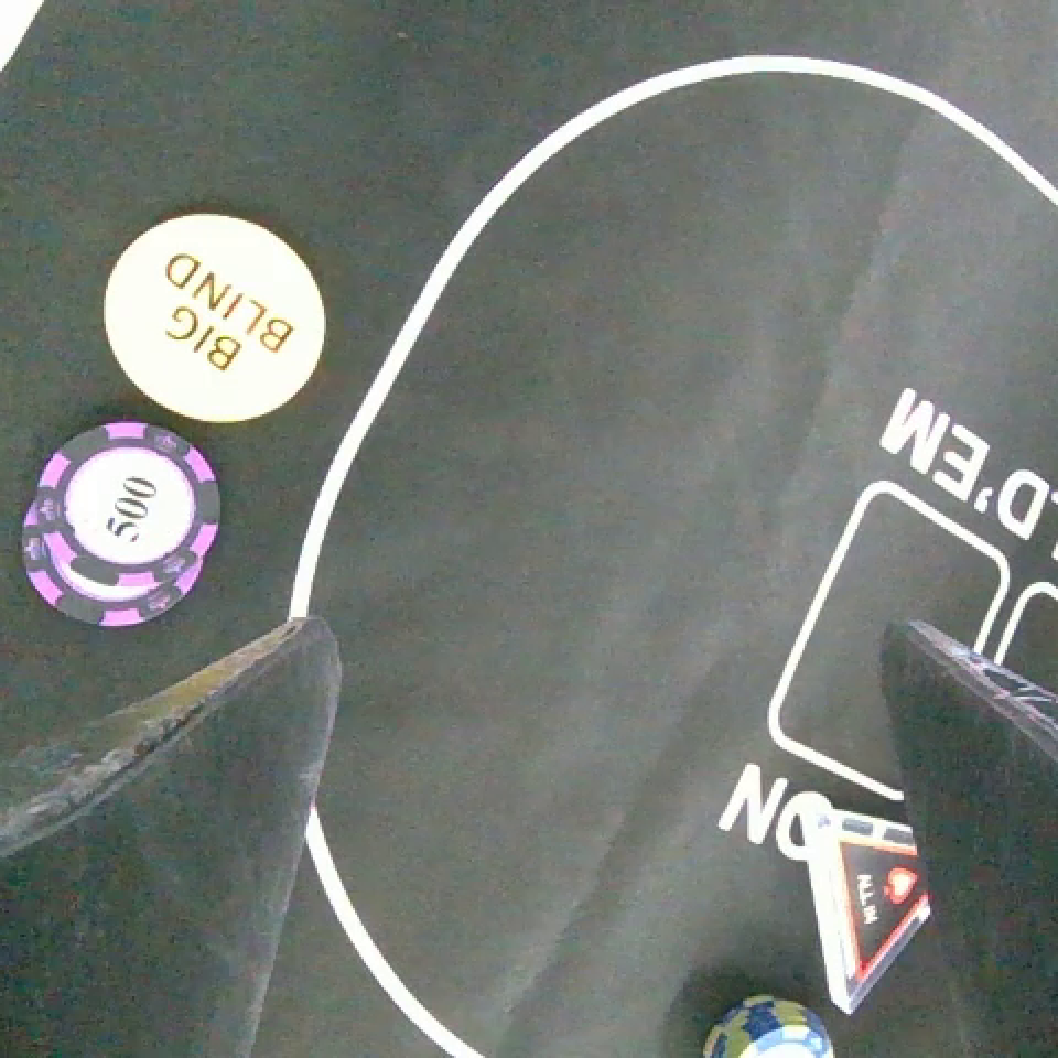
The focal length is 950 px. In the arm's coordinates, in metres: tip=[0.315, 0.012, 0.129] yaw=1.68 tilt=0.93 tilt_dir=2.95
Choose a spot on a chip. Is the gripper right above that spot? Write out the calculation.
Chip: at (124, 505)
Where the gripper would land: (441, 591)
Error right in the picture: about -0.077 m
Error up in the picture: about 0.023 m
Picture right, in the arm's axes = (cos(yaw), sin(yaw)) = (cos(1.68), sin(1.68)) = (-0.109, 0.994)
Picture up, in the arm's axes = (-sin(yaw), cos(yaw)) = (-0.994, -0.109)
Move = error right * picture right + error up * picture up = -0.077 * (-0.109, 0.994) + 0.023 * (-0.994, -0.109) = (-0.014, -0.079) m
Goal = tip + move = (0.315, 0.012) + (-0.014, -0.079) = (0.301, -0.067) m
Length of the move = sqrt((-0.014)^2 + (-0.079)^2) = 0.080 m
Lined up (within 0.02 m)? 0.080 >= 0.02, so no
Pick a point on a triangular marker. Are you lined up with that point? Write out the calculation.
Triangular marker: at (865, 858)
Where the gripper would land: (441, 591)
Error right in the picture: about 0.137 m
Error up in the picture: about -0.090 m
Picture right, in the arm's axes = (cos(yaw), sin(yaw)) = (cos(1.68), sin(1.68)) = (-0.109, 0.994)
Picture up, in the arm's axes = (-sin(yaw), cos(yaw)) = (-0.994, -0.109)
Move = error right * picture right + error up * picture up = 0.137 * (-0.109, 0.994) + (-0.090) * (-0.994, -0.109) = (0.075, 0.146) m
Goal = tip + move = (0.315, 0.012) + (0.075, 0.146) = (0.390, 0.158) m
Length of the move = sqrt(0.075^2 + 0.146^2) = 0.164 m
Lined up (within 0.02 m)? 0.164 >= 0.02, so no
